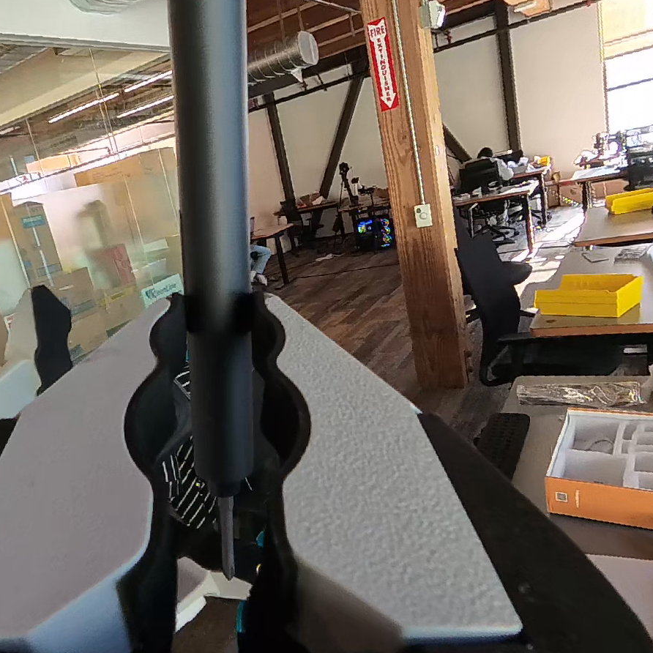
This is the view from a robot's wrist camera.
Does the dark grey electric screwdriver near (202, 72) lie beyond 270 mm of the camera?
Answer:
No.
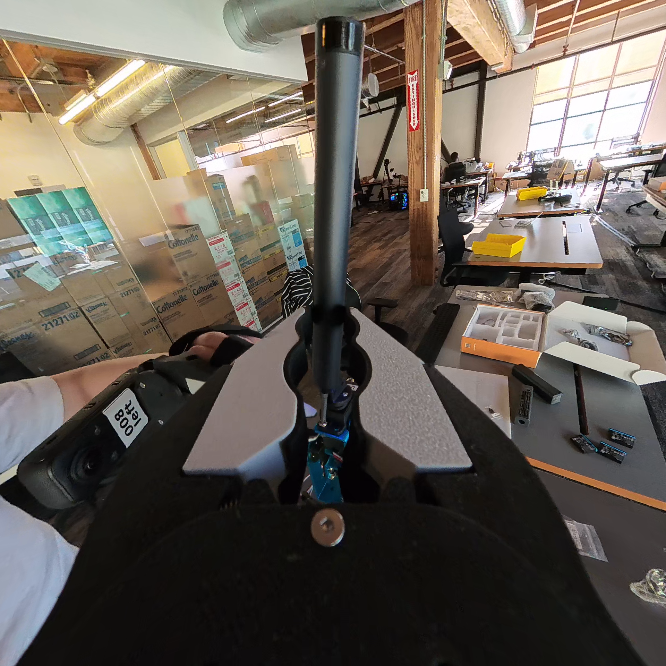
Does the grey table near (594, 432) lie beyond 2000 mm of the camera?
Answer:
No.
